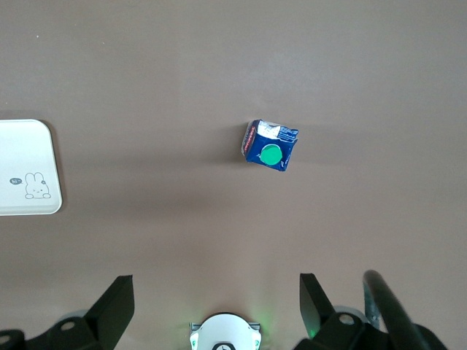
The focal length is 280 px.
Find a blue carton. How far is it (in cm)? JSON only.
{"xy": [268, 144], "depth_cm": 43.3}
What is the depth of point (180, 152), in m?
0.638
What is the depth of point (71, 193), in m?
0.661
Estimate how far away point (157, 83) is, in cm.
60.2
